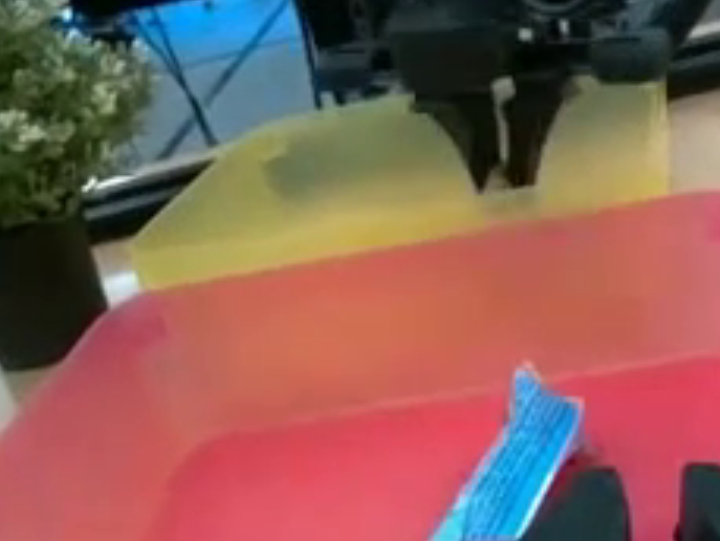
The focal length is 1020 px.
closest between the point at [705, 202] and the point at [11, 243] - the point at [705, 202]
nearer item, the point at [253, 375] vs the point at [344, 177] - the point at [253, 375]
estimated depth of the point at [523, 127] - 469 mm
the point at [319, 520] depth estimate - 363 mm
